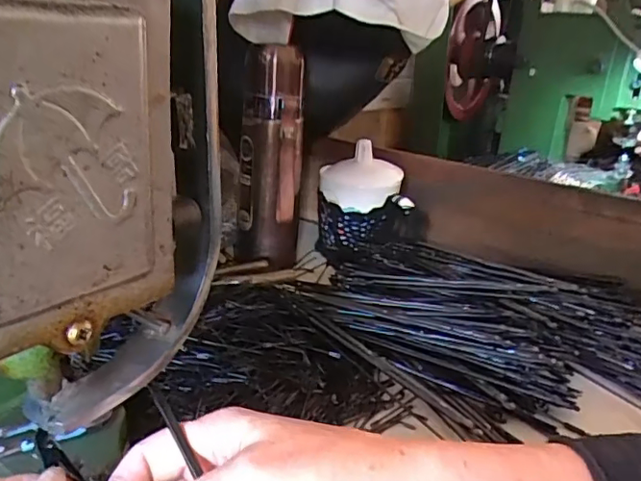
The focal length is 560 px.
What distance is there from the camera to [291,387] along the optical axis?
0.40m

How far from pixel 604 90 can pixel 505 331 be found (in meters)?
0.62

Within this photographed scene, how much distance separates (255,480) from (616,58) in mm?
845

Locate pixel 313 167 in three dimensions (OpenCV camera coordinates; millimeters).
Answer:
(-9, -94, 725)

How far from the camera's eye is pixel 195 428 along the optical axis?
0.25 meters

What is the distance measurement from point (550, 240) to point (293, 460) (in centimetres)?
44.0

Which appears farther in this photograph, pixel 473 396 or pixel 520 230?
pixel 520 230

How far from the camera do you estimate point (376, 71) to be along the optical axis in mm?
623

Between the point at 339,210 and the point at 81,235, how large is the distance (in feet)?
1.47

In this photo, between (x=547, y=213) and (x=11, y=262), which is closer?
(x=11, y=262)

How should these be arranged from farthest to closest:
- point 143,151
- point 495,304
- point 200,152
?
point 495,304 → point 200,152 → point 143,151

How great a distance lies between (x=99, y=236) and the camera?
0.620 ft

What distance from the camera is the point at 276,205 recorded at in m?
0.57

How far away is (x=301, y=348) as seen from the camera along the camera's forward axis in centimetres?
42.5

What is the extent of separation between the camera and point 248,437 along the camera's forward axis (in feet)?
0.80

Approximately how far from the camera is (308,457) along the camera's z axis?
0.751 feet

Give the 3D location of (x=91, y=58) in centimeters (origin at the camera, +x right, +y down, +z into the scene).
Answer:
(-7.1, -5.7, 17.0)

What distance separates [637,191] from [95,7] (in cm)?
101.5

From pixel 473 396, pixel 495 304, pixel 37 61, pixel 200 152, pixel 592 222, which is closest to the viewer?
pixel 37 61

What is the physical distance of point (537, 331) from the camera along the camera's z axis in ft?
1.50

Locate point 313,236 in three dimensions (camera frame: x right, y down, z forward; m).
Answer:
(-0.010, -0.006, 0.761)

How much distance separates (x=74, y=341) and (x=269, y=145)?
1.279 feet

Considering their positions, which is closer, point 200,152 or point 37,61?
point 37,61
